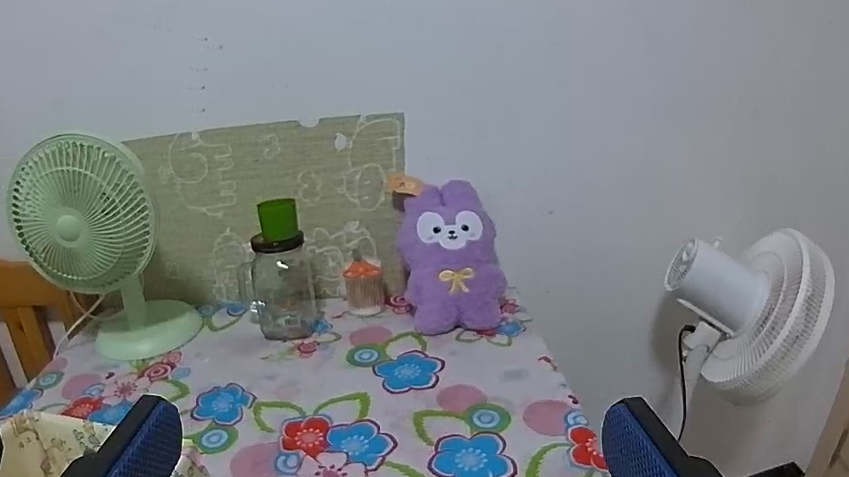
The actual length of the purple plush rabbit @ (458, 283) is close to 20 centimeters.
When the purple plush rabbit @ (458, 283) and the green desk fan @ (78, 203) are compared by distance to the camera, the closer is the green desk fan.
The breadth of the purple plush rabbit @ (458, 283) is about 12 centimeters.
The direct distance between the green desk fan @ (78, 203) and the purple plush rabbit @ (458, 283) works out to 50 centimeters.
